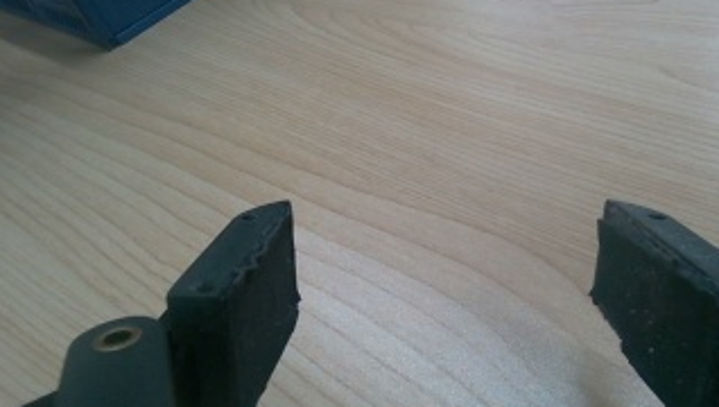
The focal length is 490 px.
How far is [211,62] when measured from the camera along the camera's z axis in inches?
10.68

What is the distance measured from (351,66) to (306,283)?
4.69 inches

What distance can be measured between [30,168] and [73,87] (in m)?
0.070

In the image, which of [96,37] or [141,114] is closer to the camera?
[141,114]

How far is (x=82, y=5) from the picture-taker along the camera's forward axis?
29.6 cm

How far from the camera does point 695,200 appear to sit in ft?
0.453

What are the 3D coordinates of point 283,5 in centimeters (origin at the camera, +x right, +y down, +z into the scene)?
(-4.4, -11.8, 29.7)

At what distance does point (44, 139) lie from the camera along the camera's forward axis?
0.259 m

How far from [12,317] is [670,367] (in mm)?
199

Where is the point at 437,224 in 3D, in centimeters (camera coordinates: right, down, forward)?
(2.6, 0.7, 15.8)

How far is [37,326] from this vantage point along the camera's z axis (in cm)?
17.4

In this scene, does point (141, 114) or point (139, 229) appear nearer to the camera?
point (139, 229)

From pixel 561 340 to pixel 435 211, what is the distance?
0.190 feet

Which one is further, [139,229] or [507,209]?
[139,229]

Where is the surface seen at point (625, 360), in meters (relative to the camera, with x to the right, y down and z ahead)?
(0.065, 0.039, 0.114)

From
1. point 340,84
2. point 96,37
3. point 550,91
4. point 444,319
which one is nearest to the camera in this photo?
point 444,319

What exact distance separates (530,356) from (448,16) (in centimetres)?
17.8

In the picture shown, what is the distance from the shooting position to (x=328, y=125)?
207 millimetres

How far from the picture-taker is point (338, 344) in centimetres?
13.9

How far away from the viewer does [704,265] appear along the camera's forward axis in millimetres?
68

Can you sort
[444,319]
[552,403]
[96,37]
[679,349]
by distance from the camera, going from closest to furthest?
[679,349] → [552,403] → [444,319] → [96,37]

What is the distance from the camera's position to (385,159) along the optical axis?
18.5cm
